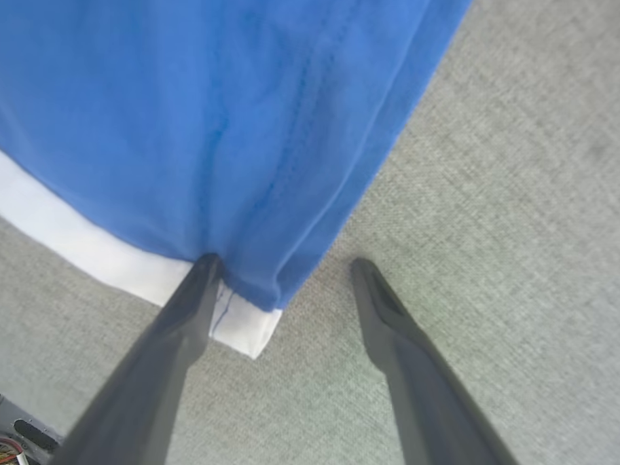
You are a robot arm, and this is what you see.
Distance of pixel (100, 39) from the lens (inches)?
It's about 2.9 in away.
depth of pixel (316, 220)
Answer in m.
0.085 m.
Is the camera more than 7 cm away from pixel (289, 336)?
Yep.
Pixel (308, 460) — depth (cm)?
Maybe 11.2 cm.
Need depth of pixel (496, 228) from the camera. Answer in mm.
92 mm from the camera.
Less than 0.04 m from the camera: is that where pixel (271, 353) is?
Nope.
